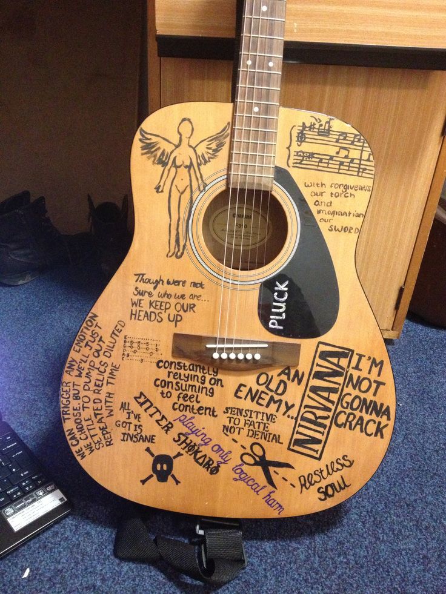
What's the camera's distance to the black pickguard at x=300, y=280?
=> 30.1 in
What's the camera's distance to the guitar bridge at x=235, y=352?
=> 30.2 in
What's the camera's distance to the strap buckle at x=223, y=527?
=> 31.4 in
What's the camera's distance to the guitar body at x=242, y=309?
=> 30.1 in
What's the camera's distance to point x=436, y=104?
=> 37.2 in
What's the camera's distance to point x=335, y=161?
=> 29.8 in
